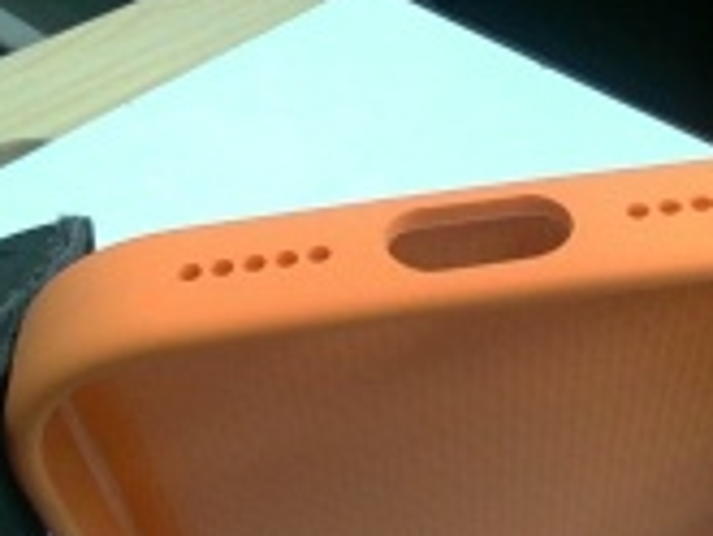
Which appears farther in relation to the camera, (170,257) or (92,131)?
(92,131)

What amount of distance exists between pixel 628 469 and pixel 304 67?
0.422m

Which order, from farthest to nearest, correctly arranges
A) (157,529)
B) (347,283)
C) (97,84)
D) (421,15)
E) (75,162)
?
(421,15)
(97,84)
(75,162)
(157,529)
(347,283)

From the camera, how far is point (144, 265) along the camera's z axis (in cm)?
7.2

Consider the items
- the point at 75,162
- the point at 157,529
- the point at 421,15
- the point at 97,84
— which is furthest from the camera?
the point at 421,15

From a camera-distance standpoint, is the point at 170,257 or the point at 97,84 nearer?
the point at 170,257

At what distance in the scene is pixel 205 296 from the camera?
0.069 m

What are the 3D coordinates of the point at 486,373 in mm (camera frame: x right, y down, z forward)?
(11, 9, 78)

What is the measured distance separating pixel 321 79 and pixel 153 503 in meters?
0.412

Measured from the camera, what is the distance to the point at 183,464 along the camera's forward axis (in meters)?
0.083

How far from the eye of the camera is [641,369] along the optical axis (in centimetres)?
7.9

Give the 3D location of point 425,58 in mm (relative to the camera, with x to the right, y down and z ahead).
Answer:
(38, -116, 511)

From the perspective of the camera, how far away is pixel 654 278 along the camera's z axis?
6.6cm

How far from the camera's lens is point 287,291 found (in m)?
0.069

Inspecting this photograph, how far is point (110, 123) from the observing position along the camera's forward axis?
43.3 cm

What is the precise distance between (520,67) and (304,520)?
458mm

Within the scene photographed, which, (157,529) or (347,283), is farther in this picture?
(157,529)

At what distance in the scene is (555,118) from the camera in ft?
1.587

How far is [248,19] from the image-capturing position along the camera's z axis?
0.556 metres

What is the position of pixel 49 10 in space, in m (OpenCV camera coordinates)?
(-0.565, -0.476, 1.721)

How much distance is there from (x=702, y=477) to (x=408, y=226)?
0.041 metres

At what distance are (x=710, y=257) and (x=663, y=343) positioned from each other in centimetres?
1.2
